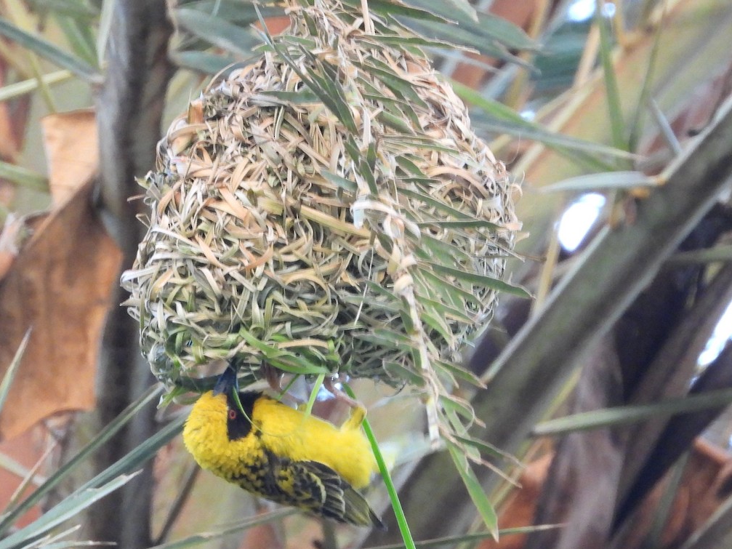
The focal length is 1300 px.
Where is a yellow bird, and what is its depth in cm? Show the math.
Location: (282, 452)
Edge pixels: (191, 411), (383, 523)
Apparent size = sqrt((383 - 191)^2 + (523 - 411)^2) = 222 px
Real size: about 11.0 cm
Depth = focal length * real size / apparent size = 1300 * 11.0 / 222 = 64.4 cm
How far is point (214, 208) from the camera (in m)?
0.527
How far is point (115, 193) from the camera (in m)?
0.701
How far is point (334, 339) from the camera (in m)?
0.532
